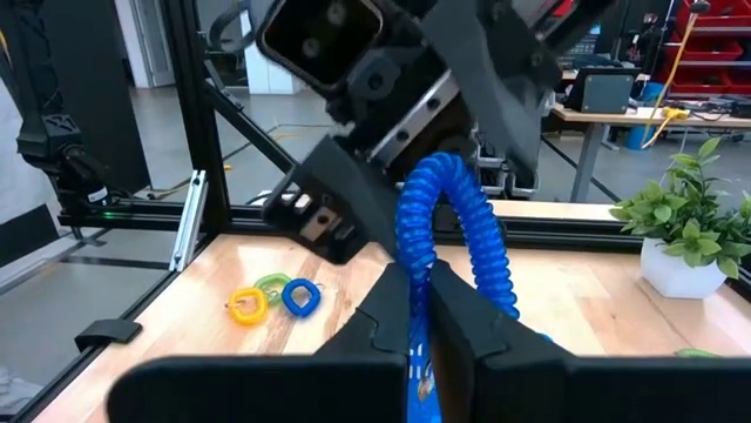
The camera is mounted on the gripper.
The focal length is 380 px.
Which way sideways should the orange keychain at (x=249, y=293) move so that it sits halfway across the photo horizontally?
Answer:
right
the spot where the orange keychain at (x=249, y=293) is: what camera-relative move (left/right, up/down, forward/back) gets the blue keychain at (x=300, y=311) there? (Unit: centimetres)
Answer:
left: 6.6, up: 1.6, forward: 2.3
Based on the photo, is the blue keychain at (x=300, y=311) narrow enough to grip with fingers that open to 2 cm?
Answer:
no
